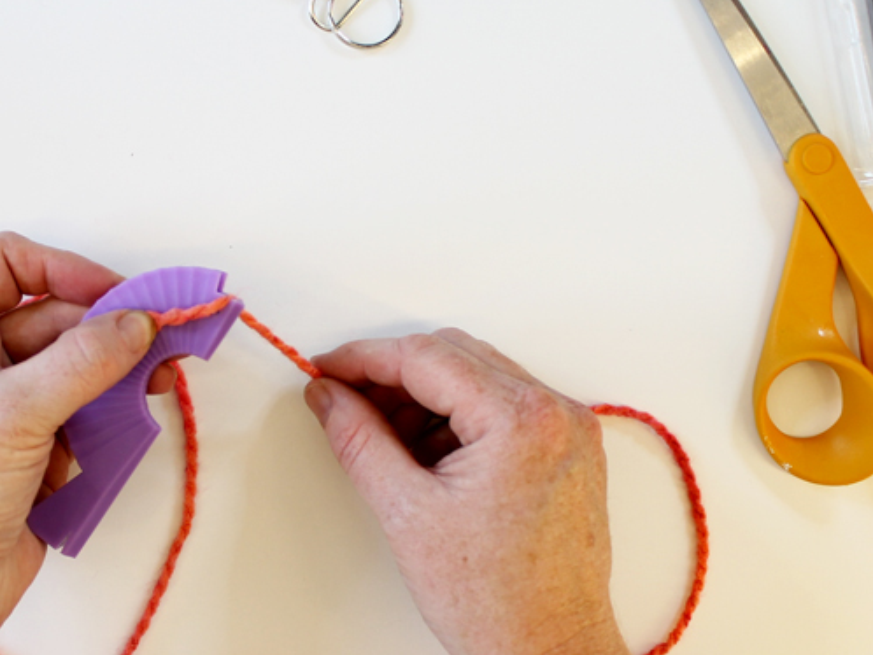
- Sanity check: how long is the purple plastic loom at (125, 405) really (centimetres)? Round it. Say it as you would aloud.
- nine centimetres
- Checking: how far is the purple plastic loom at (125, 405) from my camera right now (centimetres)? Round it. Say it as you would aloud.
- twenty-nine centimetres
